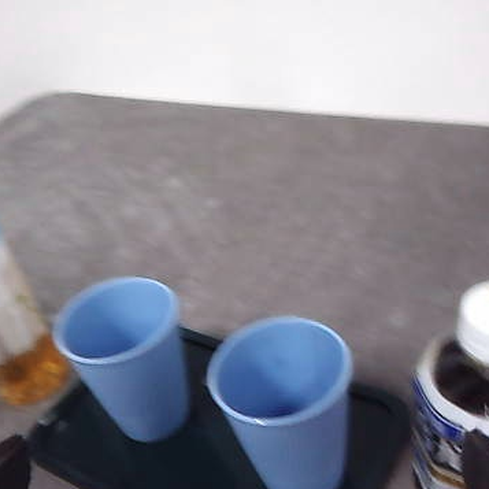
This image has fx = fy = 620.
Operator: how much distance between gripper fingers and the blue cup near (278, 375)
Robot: about 29.0 centimeters
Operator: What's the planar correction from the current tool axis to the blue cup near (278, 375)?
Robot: right: 2.2 centimeters, down: 12.1 centimeters
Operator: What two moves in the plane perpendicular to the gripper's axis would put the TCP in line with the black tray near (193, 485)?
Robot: left: 3.6 centimeters, down: 20.3 centimeters
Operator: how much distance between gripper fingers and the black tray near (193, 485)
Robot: about 32.7 centimeters
